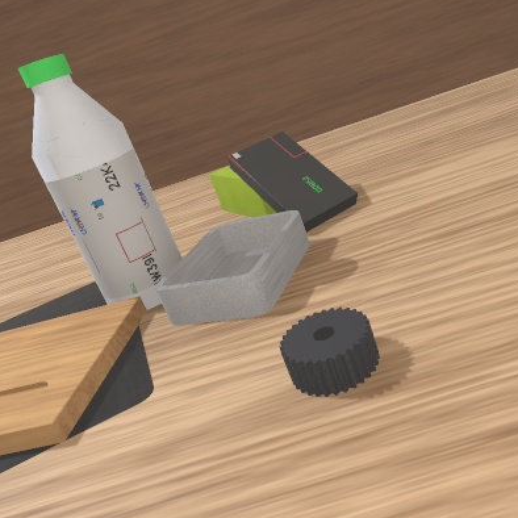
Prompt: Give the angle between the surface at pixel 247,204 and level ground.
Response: approx. 90 degrees

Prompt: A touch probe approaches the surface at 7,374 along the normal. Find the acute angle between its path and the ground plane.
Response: approx. 90 degrees

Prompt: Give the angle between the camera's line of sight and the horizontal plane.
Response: approx. 22 degrees

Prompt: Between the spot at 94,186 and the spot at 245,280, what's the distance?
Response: approx. 12 centimeters

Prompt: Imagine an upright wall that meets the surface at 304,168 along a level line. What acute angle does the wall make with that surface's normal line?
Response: approx. 32 degrees

